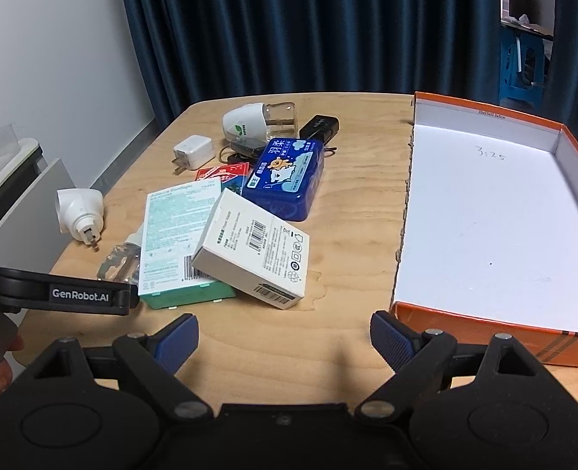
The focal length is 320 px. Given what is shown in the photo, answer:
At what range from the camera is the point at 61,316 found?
0.245m

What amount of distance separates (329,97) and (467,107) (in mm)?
239

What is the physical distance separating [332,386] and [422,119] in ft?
1.209

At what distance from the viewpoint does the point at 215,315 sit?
0.234 m

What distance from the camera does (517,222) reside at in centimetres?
25.7

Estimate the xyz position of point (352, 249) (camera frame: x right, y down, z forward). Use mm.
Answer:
(53, 12, 265)

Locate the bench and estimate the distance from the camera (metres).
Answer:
(343,240), 0.274 metres

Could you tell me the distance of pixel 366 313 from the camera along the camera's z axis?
22.1 centimetres

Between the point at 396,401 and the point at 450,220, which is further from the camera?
the point at 450,220

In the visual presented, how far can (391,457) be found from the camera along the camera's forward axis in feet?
0.139

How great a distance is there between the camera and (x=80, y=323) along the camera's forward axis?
23.8 centimetres

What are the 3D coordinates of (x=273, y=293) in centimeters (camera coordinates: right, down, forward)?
(-1.1, 4.0, 21.5)

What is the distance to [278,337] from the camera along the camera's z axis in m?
0.215

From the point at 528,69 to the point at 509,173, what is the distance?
1.351m

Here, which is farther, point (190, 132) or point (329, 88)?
point (329, 88)

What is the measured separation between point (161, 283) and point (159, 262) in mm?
18

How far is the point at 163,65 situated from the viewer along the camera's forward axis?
992 millimetres

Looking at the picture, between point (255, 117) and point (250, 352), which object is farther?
point (255, 117)
